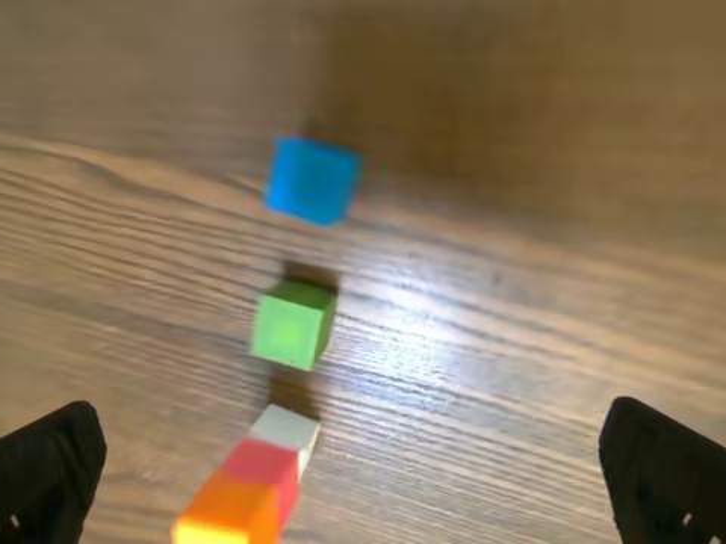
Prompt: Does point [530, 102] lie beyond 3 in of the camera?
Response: Yes

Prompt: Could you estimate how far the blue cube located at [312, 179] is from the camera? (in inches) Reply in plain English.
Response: About 6.8 in.

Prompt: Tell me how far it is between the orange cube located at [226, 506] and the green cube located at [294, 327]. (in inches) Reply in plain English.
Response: approx 2.6 in

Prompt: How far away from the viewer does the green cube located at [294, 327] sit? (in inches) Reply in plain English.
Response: 7.3 in, roughly.

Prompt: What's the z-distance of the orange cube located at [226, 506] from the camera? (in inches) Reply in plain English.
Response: I'd estimate 6.4 in.

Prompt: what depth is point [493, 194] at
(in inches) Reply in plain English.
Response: I'd say 7.4 in.

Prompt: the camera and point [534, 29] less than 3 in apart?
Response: No

